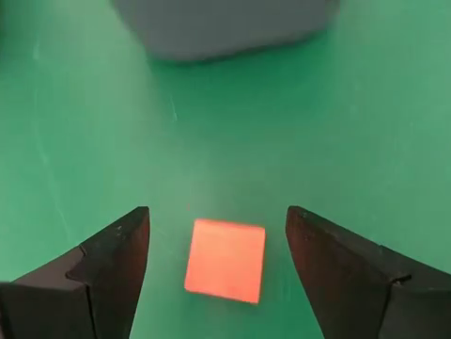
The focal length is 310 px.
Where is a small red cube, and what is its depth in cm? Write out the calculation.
Position in the image: (225, 260)
Endpoints: (189, 254), (262, 265)
Span in pixels = sqrt((262 - 189)^2 + (265 - 254)^2) = 74 px
Actual span: about 2.9 cm
Depth = focal length * actual span / span in pixels = 310 * 2.9 / 74 = 12.1 cm
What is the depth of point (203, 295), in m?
0.134
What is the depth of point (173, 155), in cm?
15.9
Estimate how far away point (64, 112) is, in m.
0.180
